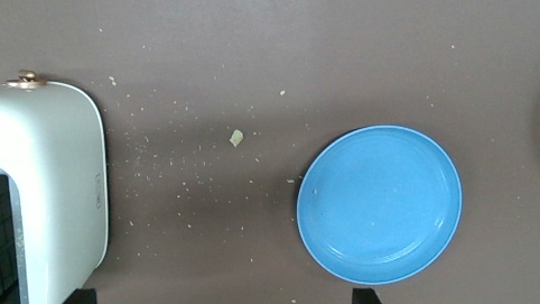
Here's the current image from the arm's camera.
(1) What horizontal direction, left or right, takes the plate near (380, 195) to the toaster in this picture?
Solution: Left.
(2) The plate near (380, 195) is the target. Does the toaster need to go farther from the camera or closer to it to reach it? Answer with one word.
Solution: Farther.
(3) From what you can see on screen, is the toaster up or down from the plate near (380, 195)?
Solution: Up.
